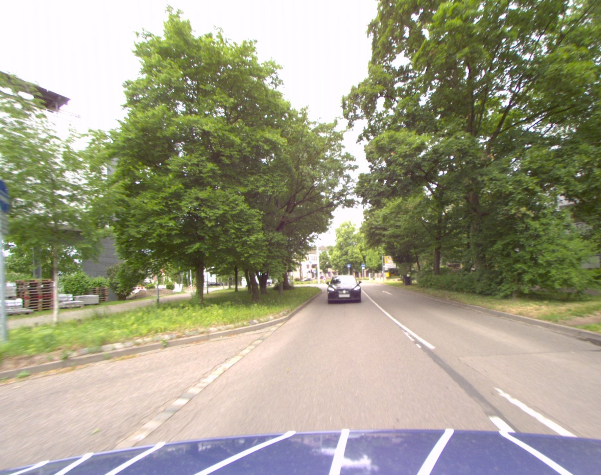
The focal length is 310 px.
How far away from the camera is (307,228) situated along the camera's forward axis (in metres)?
23.0

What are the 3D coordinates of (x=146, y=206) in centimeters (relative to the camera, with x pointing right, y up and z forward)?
(-482, 93, 1106)

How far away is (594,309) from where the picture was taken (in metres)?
8.35

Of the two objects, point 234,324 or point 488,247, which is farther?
point 488,247

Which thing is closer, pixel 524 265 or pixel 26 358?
pixel 26 358

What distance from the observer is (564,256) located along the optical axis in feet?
27.8

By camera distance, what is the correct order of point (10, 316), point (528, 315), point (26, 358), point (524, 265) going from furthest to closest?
point (10, 316), point (524, 265), point (528, 315), point (26, 358)

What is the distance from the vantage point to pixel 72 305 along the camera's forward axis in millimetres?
19314

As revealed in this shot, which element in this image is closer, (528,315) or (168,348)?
(168,348)

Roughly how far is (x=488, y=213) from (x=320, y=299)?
11793 mm

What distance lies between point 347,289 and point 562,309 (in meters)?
9.84

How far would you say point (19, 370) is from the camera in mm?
5299

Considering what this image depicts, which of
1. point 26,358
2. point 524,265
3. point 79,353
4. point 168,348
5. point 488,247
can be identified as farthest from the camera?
point 488,247

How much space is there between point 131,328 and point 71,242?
333cm

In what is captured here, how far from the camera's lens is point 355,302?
17.5 meters

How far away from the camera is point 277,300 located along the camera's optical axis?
1904 cm

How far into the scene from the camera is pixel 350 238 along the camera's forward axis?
69.4 meters

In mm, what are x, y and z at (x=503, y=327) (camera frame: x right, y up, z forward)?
(5998, -2596, 7997)

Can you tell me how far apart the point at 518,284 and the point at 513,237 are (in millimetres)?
3239

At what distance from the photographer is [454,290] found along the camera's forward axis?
15.6m

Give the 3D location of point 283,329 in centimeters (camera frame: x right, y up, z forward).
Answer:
(-46, -289, 954)

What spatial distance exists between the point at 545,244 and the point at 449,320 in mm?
3930

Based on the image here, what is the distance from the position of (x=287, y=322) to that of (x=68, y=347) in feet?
19.6
